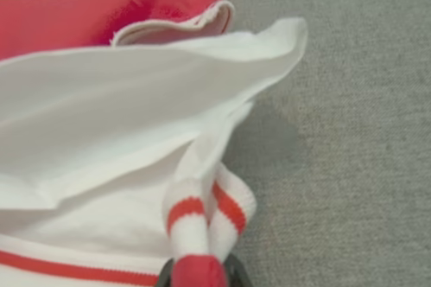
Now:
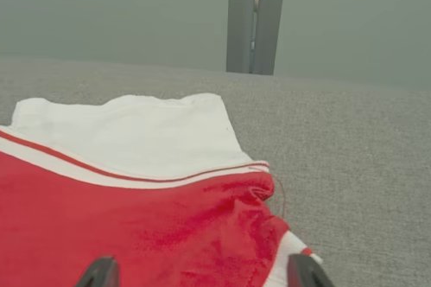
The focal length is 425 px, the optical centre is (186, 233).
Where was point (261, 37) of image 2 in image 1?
out of view
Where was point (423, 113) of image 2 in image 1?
out of view
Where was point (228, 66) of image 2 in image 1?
out of view
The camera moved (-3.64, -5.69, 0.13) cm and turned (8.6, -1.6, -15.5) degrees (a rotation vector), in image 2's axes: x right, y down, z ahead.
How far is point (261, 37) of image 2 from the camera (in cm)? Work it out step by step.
Match in image 1: out of view, so can't triangulate
Estimated depth ≈ 62.0 cm
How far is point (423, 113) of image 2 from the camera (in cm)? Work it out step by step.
Match in image 1: out of view, so can't triangulate
Estimated depth ≈ 29.7 cm
